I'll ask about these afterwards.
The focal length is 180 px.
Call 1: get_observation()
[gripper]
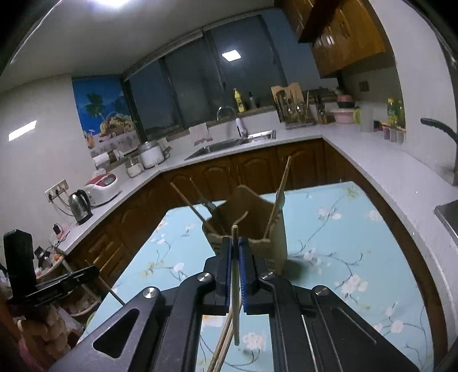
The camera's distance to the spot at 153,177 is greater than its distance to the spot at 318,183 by 0.2 metres.
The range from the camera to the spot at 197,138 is 1.9 metres.
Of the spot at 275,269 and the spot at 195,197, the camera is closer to the spot at 275,269.
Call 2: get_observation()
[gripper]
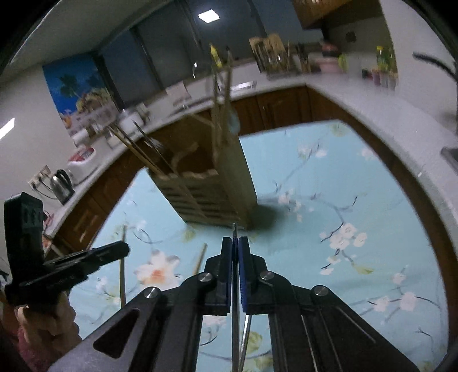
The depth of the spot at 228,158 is 0.2 metres.
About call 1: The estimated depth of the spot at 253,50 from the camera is 1.4 metres.
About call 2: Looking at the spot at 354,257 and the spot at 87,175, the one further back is the spot at 87,175.
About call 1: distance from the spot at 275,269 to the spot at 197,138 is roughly 1.8 metres
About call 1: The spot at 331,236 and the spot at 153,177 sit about 1.5 metres from each other.
